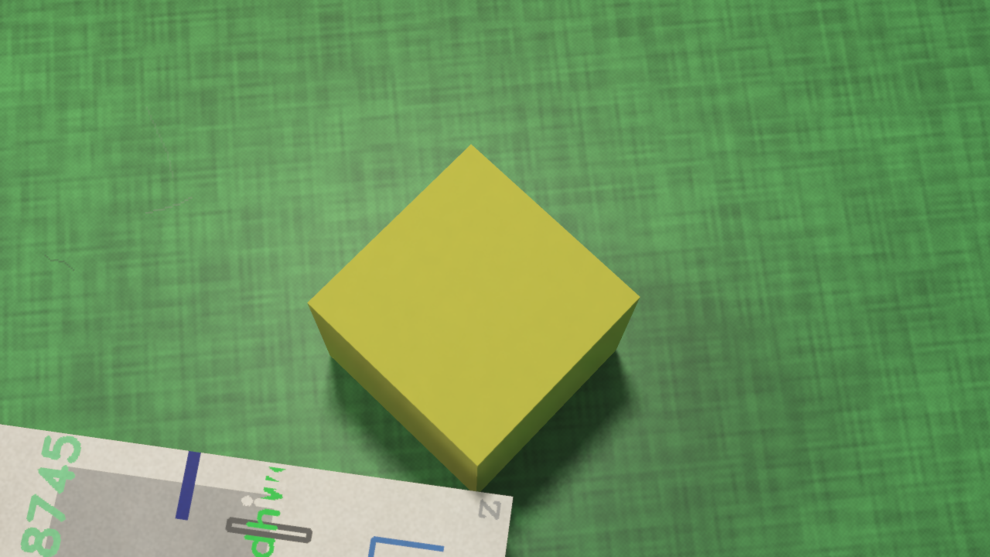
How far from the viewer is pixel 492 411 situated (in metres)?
0.248

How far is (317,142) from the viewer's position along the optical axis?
30.7 centimetres

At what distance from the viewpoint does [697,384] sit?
0.294 meters

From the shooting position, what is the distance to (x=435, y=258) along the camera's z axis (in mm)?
256

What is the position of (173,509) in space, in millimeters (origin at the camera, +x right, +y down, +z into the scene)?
(-59, 42, 257)

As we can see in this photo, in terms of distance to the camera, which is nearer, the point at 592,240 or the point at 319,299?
the point at 319,299

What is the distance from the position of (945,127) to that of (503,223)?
0.114m

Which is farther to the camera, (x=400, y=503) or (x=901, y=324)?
(x=901, y=324)

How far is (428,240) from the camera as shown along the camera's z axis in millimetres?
257

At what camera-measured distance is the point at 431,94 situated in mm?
310

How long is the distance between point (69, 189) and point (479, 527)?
0.391 feet

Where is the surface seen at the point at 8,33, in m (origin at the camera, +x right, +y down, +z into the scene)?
(-0.109, -0.055, 0.313)

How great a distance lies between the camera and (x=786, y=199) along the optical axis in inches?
12.02

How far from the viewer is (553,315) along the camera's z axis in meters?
0.253

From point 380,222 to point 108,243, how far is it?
5.8 cm

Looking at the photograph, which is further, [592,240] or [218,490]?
[592,240]

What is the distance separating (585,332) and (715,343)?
0.175 ft
